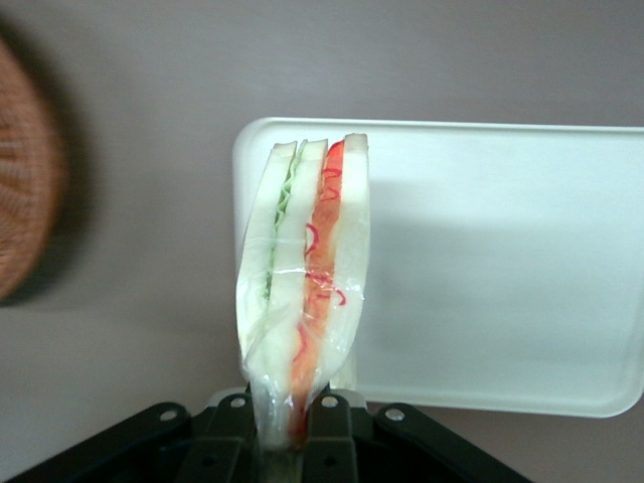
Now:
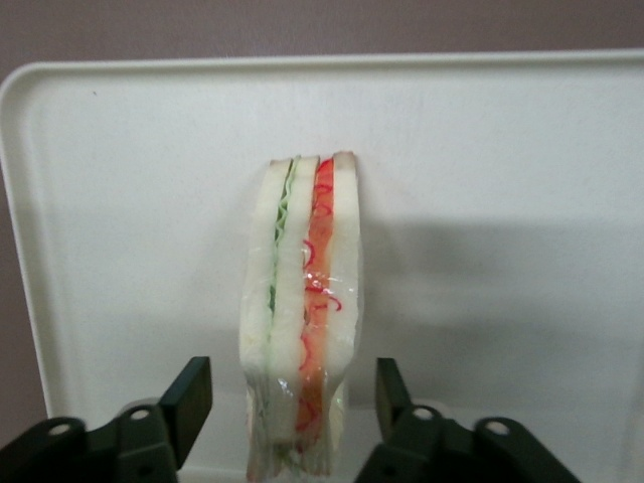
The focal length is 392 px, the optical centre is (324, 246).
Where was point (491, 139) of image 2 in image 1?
[556, 174]
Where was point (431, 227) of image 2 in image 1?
[514, 227]
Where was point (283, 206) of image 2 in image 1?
moved
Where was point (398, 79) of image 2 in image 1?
[502, 136]
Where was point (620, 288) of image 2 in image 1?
[628, 267]
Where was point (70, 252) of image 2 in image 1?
hidden
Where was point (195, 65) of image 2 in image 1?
[374, 121]
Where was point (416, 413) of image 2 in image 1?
on the gripper
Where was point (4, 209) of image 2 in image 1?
[227, 207]
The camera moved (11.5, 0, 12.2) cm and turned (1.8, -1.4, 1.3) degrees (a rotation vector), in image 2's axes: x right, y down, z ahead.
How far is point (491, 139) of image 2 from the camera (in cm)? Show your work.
Same point in image 1: (556, 174)
Lens distortion: small
Corrected for the turn = (556, 174) rotated by (-1.8, 1.4, -1.3) degrees = (566, 180)
Shift in x = 566 − 491 = 75 px
Pixels from centre = 566 − 324 = 242 px
Depth = (focal length × move right − pixels from centre × move ahead) / shift = (392 × 11.5 − 242 × 12.2) / 75 = (4508 − 2952.4) / 75 = 1555.6 / 75 = 20.7 cm
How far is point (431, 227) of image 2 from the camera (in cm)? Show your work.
Same point in image 1: (514, 227)
Lens distortion: small
Corrected for the turn = (514, 227) rotated by (-1.8, 1.4, -1.3) degrees = (525, 235)
Shift in x = 525 − 431 = 94 px
Pixels from centre = 525 − 324 = 201 px
Depth = (focal length × move right − pixels from centre × move ahead) / shift = (392 × 11.5 − 201 × 12.2) / 94 = (4508 − 2452.2) / 94 = 2055.8 / 94 = 21.9 cm
